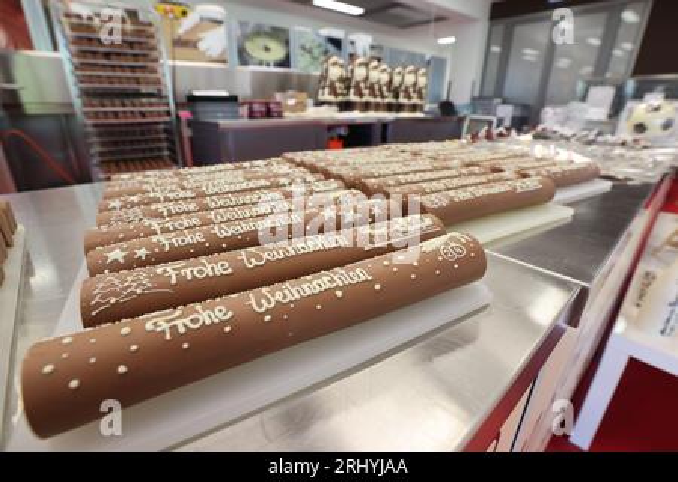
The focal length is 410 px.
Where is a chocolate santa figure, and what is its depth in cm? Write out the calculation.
Position in the image: (357, 85)
Edge pixels: (356, 109), (360, 57)
Size in pixels = sqrt((360 - 356)**2 + (109 - 57)**2) = 52 px
Actual size ~ 37.7 cm
Depth = focal length * actual size / size in pixels = 410 * 37.7 / 52 = 297.3 cm
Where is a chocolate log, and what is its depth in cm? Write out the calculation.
Position in the image: (225, 333)
Edge pixels: (21, 392), (482, 252)
Size in pixels = sqrt((482 - 21)**2 + (392 - 252)**2) = 482 px
Actual size ~ 42.4 cm
Depth = focal length * actual size / size in pixels = 410 * 42.4 / 482 = 36.1 cm
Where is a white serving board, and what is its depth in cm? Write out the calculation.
Position in the image: (255, 381)
Edge pixels: (11, 449), (490, 295)
Size in pixels = sqrt((490 - 11)**2 + (449 - 295)**2) = 503 px
Actual size ~ 47.0 cm
Depth = focal length * actual size / size in pixels = 410 * 47.0 / 503 = 38.3 cm
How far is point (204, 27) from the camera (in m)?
2.775
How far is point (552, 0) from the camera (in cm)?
406.5
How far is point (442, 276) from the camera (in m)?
0.466
